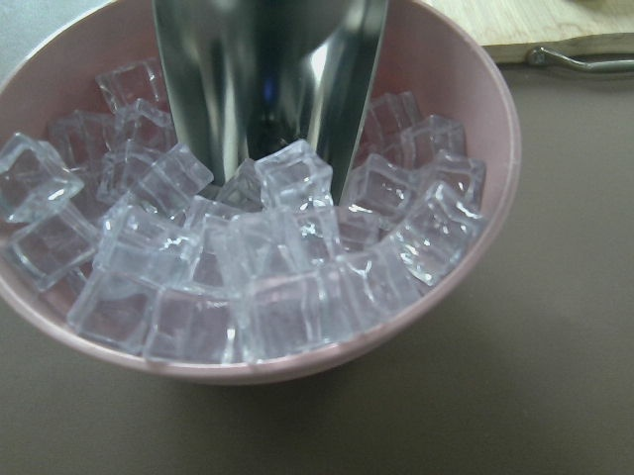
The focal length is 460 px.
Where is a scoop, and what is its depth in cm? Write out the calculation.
Position in the image: (264, 74)
Edge pixels: (170, 100), (366, 100)
Apparent span = 366 - 170 = 196 px
Physical span ≈ 8.4 cm
Depth = focal length * physical span / apparent span = 460 * 8.4 / 196 = 19.7 cm
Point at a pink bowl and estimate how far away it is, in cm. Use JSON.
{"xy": [430, 58], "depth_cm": 20.8}
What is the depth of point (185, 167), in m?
0.21
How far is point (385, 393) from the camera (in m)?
0.21
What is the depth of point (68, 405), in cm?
21.3
